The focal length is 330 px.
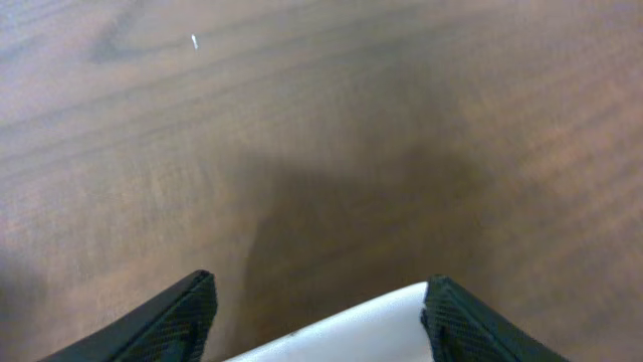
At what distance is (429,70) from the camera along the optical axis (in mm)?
135

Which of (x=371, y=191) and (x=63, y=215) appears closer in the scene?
(x=371, y=191)

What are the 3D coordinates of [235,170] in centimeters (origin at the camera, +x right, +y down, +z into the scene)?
(-3.4, -0.4, 13.5)

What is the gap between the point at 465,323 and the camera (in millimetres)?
70

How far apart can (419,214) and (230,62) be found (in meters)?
0.111

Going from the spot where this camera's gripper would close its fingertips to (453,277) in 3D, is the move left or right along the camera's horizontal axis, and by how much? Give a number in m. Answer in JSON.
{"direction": "right", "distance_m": 0.045}

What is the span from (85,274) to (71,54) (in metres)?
0.124

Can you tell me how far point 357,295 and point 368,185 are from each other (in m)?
0.039

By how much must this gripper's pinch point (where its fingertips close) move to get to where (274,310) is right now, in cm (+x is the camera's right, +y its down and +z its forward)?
(-1.5, 1.1, 1.9)

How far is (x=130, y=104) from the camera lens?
0.519 feet

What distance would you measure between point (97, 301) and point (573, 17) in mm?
221

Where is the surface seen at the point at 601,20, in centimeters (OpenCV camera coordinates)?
(11.3, -6.3, 12.9)

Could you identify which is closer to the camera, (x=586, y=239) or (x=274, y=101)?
(x=586, y=239)

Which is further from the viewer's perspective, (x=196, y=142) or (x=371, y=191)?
(x=196, y=142)

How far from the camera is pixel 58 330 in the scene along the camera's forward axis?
0.411 feet

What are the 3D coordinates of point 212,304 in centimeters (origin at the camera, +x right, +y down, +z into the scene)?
(-3.2, 3.8, 9.9)

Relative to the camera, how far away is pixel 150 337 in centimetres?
6.5

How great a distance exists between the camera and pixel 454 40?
137 mm

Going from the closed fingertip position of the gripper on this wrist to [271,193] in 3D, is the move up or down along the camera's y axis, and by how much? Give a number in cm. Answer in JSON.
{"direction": "up", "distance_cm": 2.9}

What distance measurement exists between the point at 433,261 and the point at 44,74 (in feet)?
0.714

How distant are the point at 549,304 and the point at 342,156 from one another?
83 mm

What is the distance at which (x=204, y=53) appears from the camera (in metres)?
0.161

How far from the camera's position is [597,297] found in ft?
0.321

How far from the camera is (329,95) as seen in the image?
139 mm

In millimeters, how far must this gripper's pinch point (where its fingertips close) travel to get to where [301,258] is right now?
25
